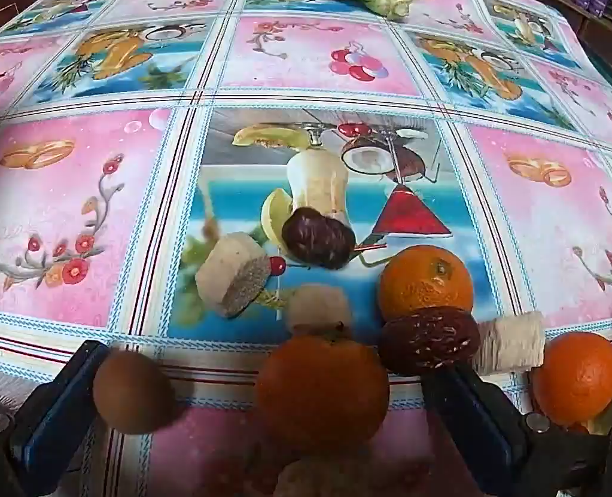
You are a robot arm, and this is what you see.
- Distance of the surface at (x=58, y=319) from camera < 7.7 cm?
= Nope
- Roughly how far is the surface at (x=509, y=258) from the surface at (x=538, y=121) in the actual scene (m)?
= 0.142
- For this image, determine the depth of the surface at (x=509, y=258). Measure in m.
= 0.145
